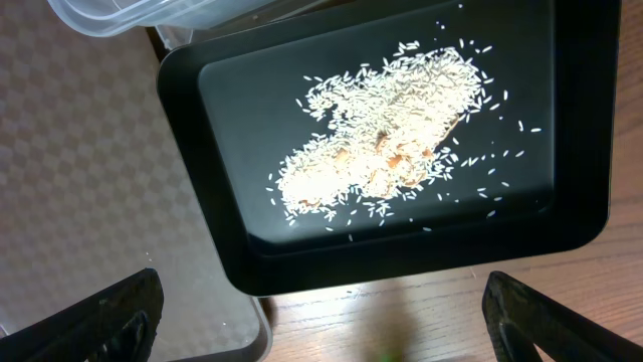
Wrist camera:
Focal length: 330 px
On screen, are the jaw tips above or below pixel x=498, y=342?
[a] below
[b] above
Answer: [b] above
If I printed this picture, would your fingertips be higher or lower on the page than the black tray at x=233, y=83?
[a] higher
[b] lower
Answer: [b] lower
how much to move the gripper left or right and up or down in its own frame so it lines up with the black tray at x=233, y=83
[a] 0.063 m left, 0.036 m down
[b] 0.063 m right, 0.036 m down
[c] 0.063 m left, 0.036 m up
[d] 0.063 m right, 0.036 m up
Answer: [c] 0.063 m left, 0.036 m up
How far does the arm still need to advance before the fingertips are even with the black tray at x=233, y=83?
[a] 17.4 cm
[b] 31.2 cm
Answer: [a] 17.4 cm
